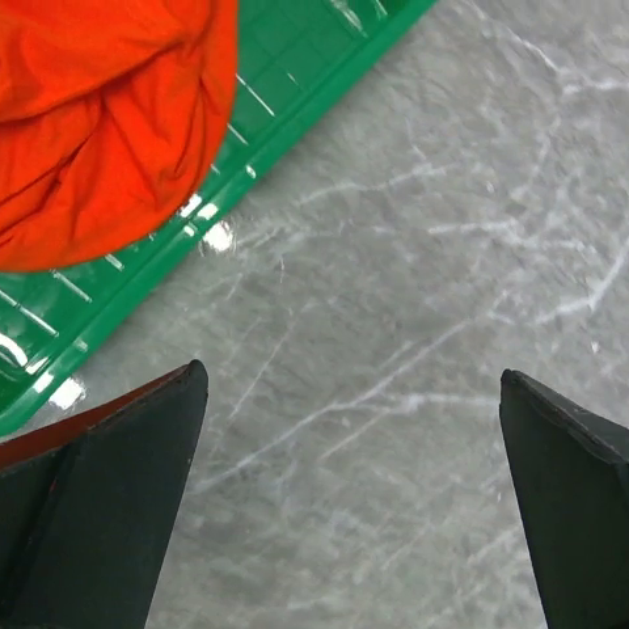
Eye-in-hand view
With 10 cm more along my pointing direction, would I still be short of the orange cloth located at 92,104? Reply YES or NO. YES.
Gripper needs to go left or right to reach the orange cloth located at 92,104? Left.
